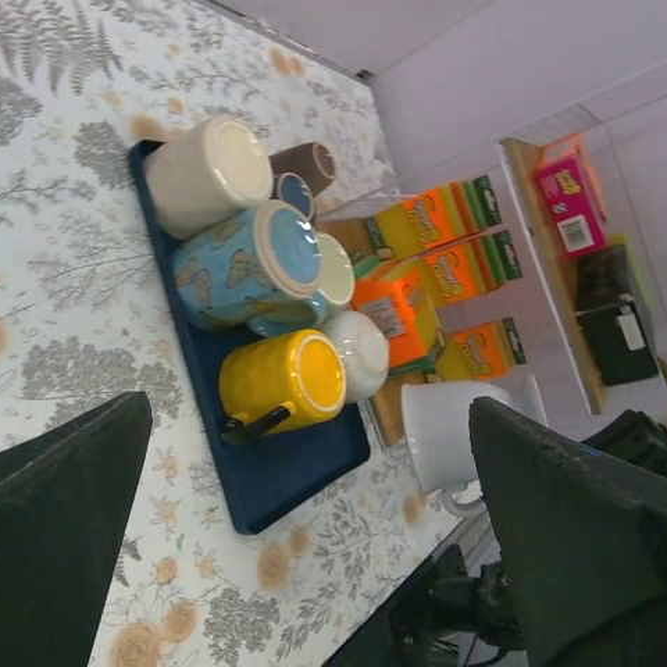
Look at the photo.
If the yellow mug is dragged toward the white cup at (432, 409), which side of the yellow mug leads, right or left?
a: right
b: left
a
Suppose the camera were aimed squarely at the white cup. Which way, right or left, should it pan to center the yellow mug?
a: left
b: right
a
